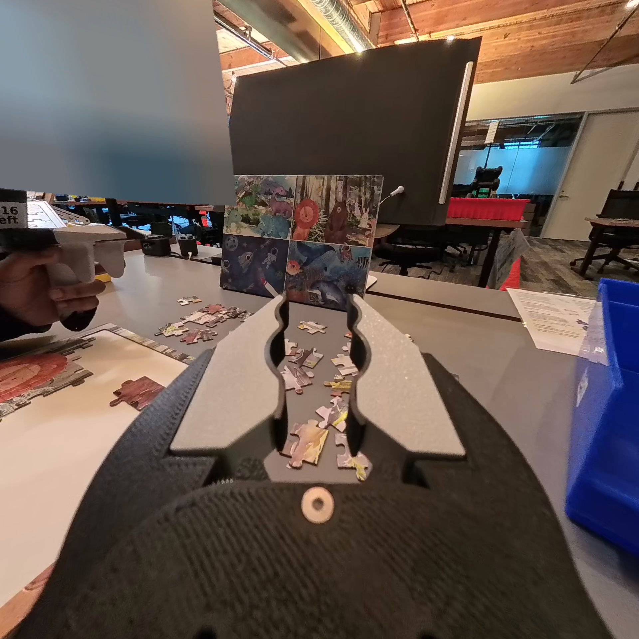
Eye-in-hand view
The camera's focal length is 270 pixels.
Which is the more distant of the surface at (326, 396) and the surface at (172, 325)?
[a] the surface at (326, 396) [b] the surface at (172, 325)
b
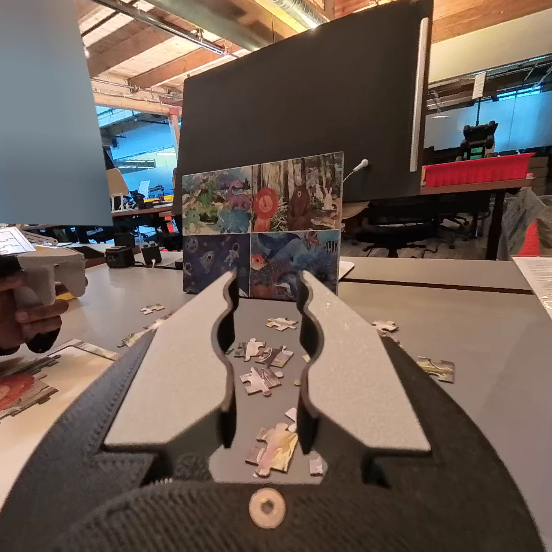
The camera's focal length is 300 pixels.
Which is the more distant of the surface at (283, 270) and the surface at (484, 370)?
[a] the surface at (283, 270) [b] the surface at (484, 370)
a
